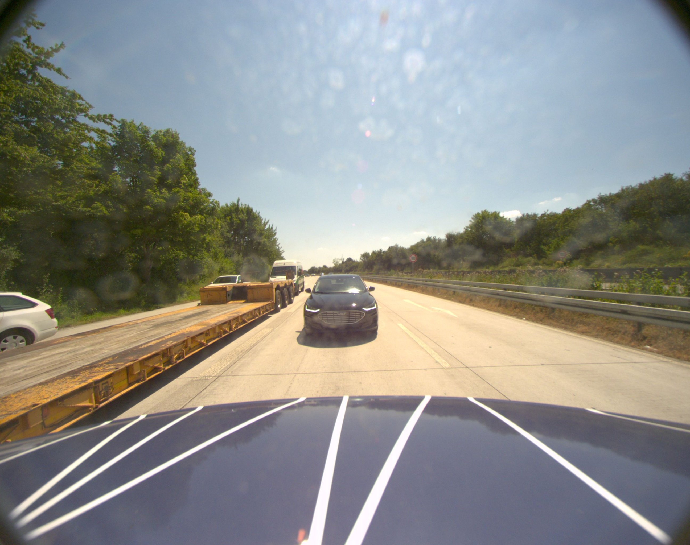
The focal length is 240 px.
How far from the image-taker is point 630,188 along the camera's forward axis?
20.7m

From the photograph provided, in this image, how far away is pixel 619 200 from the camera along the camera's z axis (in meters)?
21.0

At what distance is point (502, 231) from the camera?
35.1 m

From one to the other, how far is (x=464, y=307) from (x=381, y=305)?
355 cm

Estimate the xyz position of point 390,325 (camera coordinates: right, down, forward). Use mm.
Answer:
(1342, 1519, 7329)

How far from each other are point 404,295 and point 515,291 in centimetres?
767

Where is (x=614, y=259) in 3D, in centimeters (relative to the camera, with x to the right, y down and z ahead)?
(2125, -124, 1918)

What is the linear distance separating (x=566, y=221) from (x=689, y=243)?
10.4 metres

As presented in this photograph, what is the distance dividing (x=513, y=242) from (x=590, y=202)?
1332 cm

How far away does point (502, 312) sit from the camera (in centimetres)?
838

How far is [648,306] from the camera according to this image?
186 inches

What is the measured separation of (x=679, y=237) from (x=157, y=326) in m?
30.0

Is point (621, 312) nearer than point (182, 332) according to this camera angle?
No

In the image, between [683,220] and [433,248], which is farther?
[433,248]

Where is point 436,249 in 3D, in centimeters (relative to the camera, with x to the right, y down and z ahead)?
(1954, -554, 5252)

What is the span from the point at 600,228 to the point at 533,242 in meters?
6.91

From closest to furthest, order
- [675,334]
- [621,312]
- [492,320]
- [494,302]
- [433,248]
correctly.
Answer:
[675,334] → [621,312] → [492,320] → [494,302] → [433,248]

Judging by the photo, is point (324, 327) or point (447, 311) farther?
point (447, 311)

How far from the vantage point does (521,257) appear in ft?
95.3

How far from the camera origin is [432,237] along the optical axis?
60187 mm

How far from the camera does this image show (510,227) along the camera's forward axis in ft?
114

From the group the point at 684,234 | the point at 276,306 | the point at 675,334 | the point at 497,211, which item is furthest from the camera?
the point at 497,211

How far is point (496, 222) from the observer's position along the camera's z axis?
118ft
